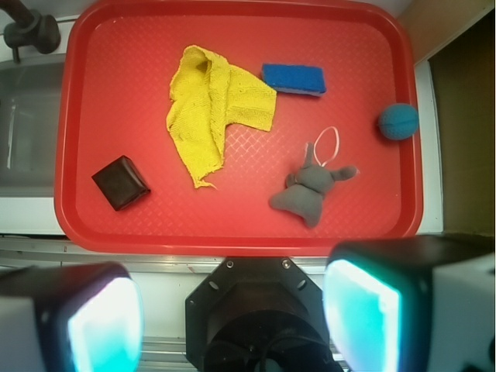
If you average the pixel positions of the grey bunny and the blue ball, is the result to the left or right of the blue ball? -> left
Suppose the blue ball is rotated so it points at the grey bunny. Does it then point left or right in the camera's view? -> left
